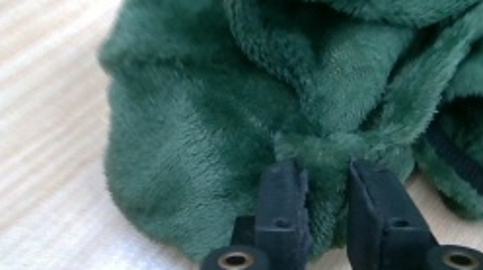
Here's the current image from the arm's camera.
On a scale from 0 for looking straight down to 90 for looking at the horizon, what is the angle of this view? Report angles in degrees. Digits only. 26
